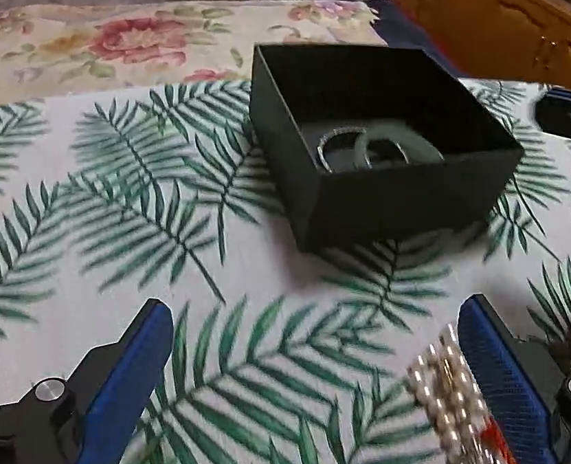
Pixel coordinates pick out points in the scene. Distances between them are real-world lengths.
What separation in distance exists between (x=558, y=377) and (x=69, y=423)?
0.333ft

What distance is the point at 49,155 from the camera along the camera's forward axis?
0.241 m

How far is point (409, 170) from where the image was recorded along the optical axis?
0.184 meters

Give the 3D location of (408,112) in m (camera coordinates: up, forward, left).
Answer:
(0.090, 0.301, -0.093)

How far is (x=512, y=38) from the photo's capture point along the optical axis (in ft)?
4.381

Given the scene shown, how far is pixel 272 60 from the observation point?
255mm

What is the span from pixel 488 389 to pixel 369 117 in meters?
0.244

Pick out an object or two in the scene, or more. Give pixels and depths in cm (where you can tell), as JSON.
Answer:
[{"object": "pearl strand", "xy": [445, 393]}, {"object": "leaf-print cloth", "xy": [57, 245], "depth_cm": 19.9}]

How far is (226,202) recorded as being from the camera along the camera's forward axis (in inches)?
9.18

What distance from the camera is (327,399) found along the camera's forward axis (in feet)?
0.540

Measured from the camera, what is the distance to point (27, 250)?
0.193 m

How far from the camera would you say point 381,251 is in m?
0.221

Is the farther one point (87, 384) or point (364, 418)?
point (364, 418)

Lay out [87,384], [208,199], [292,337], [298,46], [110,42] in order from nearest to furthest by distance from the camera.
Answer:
[87,384]
[292,337]
[208,199]
[298,46]
[110,42]

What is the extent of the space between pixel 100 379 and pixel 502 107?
389mm

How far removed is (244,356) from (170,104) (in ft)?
0.640

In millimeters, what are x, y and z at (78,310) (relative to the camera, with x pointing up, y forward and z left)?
(-38, 177, 96)

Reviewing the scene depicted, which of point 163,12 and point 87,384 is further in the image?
point 163,12
